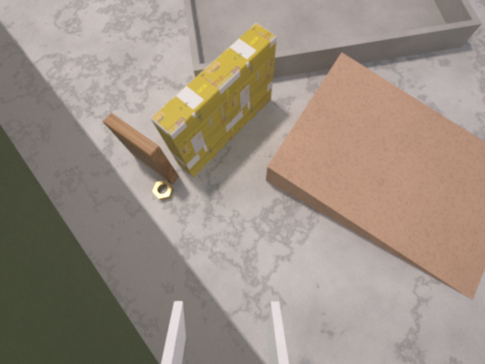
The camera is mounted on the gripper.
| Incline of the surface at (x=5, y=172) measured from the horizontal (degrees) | 90 degrees |
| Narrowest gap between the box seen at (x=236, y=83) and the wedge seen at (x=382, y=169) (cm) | 4.2 centimeters |
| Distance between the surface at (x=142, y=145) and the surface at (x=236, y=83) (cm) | 8.8 centimeters |
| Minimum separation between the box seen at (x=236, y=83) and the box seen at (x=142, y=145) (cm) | 0.8 centimeters |
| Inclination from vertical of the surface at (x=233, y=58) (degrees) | 90 degrees |
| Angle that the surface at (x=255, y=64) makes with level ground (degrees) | 90 degrees |
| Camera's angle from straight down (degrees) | 19 degrees |
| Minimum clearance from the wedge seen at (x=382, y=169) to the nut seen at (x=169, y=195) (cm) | 8.8 centimeters |
